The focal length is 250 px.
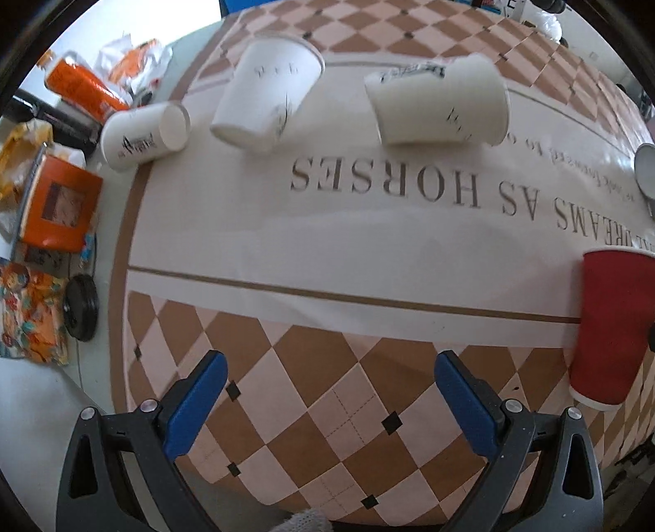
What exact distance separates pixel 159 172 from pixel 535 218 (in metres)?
0.362

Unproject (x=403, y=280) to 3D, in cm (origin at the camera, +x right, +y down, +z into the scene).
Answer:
(5.0, 0.9, 16.2)

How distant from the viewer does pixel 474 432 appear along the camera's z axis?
0.064m

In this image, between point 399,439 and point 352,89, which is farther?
point 352,89

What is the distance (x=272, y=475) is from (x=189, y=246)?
0.688ft

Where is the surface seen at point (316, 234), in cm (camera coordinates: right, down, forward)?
(-0.7, -2.2, 17.7)

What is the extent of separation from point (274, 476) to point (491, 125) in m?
0.310

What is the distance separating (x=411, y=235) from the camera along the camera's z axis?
0.542 ft

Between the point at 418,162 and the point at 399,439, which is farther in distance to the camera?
the point at 418,162

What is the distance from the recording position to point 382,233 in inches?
6.66

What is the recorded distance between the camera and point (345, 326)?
0.164m

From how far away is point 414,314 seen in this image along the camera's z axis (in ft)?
0.518

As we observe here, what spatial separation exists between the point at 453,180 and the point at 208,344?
0.229 m

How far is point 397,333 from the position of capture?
15.8cm

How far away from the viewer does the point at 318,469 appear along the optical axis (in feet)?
0.494

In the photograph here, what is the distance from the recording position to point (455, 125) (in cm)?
13.0

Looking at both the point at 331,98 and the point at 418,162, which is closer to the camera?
the point at 418,162

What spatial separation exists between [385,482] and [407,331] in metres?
0.126

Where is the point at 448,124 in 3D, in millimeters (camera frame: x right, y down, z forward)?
(77, -92, 130)

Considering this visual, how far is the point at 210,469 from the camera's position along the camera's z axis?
0.538 feet

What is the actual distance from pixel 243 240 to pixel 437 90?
17.2cm
